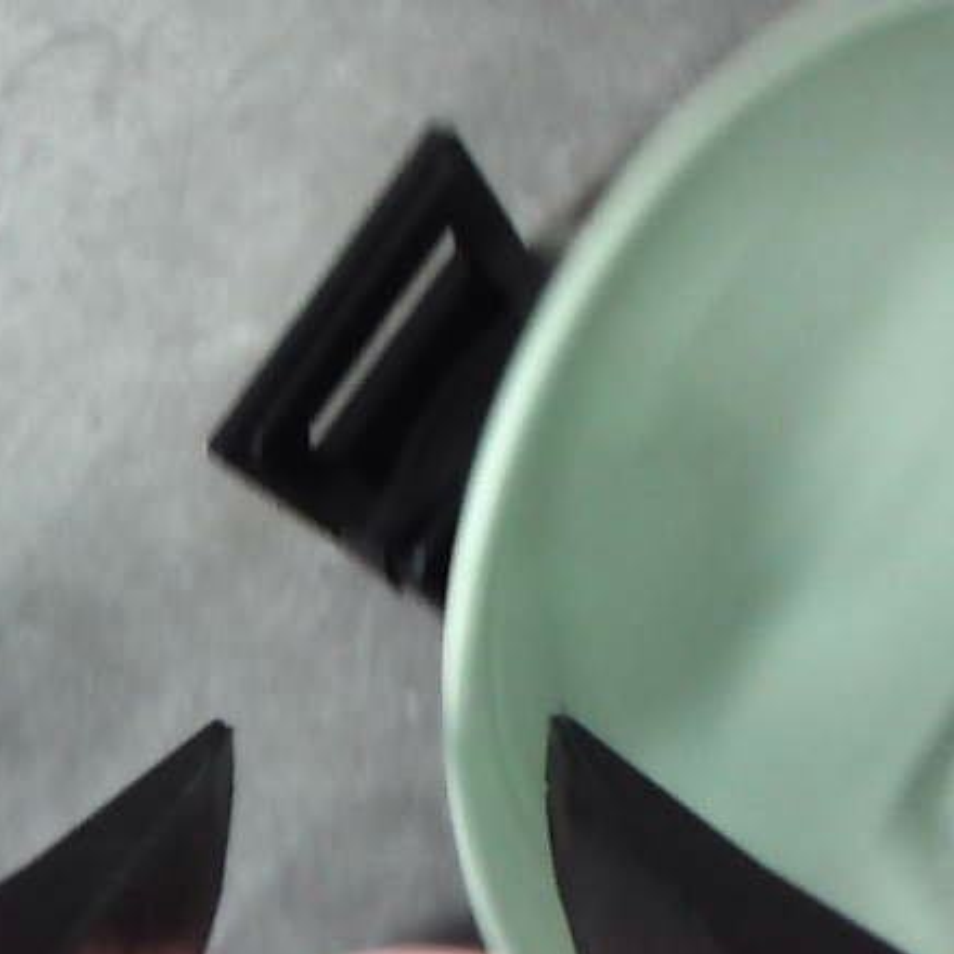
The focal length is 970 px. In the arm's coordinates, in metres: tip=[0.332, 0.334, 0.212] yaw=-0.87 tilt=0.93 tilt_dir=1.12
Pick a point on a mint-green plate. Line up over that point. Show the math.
Mint-green plate: at (759, 540)
Where the gripper would land: (470, 785)
Error right in the picture ≈ 0.040 m
Error up in the picture ≈ 0.052 m
Picture right, in the arm's axes = (cos(yaw), sin(yaw)) = (cos(-0.87), sin(-0.87)) = (0.645, -0.764)
Picture up, in the arm's axes = (-sin(yaw), cos(yaw)) = (0.764, 0.645)
Move = error right * picture right + error up * picture up = 0.040 * (0.645, -0.764) + 0.052 * (0.764, 0.645) = (0.066, 0.003) m
Goal = tip + move = (0.332, 0.334) + (0.066, 0.003) = (0.398, 0.337) m
Distance to move = sqrt(0.066^2 + 0.003^2) = 0.066 m
Lined up to begin with (within 0.02 m)? 0.066 >= 0.02, so no
